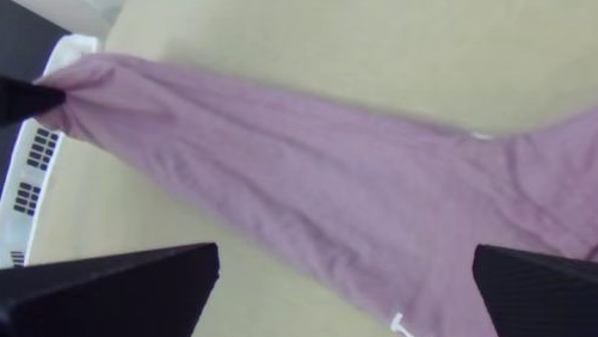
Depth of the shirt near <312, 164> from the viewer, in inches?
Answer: 11.8 inches
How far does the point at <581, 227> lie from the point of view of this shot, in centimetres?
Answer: 18.0 centimetres
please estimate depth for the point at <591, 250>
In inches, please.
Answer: 6.9 inches
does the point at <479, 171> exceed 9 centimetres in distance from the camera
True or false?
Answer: true
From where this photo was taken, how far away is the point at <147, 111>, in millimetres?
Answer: 391 millimetres
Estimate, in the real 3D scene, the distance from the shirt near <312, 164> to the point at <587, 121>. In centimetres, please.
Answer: 19.0 centimetres
